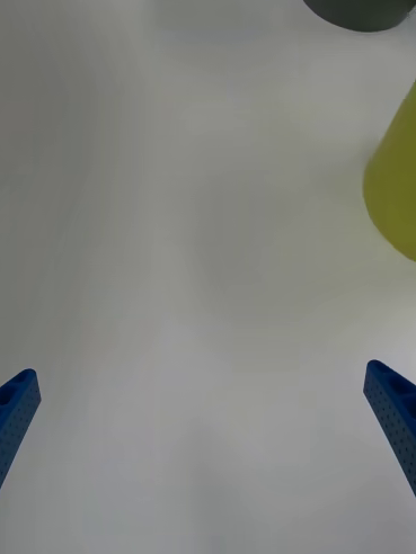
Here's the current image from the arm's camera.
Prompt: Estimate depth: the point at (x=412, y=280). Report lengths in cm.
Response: That's 41.5 centimetres.

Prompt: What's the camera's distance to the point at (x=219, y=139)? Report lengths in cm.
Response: The depth is 44.9 centimetres.

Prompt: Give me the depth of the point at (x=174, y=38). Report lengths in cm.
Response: Its depth is about 48.9 centimetres.

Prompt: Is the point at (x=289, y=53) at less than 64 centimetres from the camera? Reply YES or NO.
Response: YES

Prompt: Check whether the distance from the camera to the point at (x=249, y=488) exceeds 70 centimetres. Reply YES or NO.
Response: NO

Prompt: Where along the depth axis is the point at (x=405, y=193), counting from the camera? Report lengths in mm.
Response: Roughly 378 millimetres.

